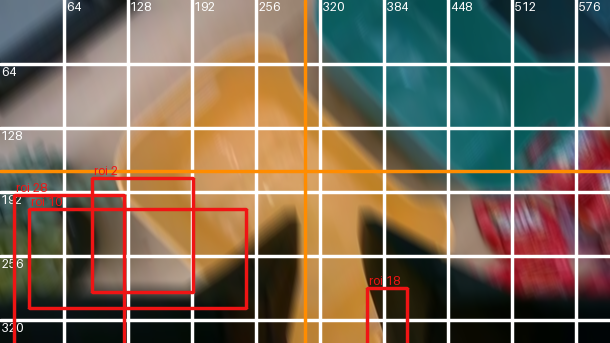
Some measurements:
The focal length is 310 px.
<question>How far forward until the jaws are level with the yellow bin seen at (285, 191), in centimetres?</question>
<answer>roughly 15.5 centimetres</answer>
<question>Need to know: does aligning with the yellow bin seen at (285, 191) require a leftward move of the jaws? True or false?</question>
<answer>true</answer>
